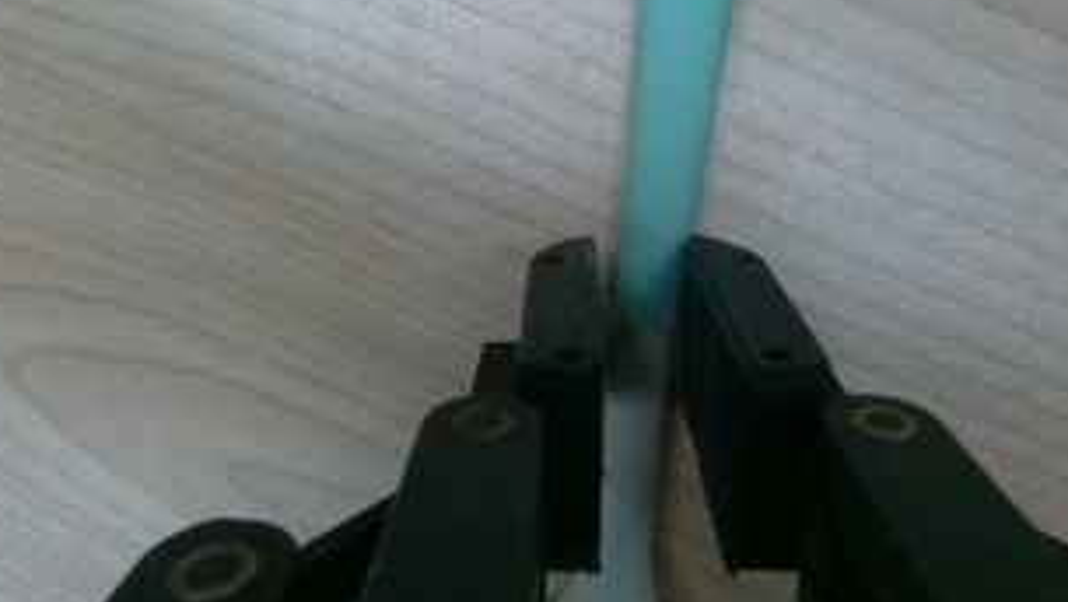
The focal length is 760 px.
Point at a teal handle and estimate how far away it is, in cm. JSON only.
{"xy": [667, 78], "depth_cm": 10.7}
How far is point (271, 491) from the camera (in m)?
0.12
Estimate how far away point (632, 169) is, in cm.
10.4
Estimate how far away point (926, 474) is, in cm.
6.1
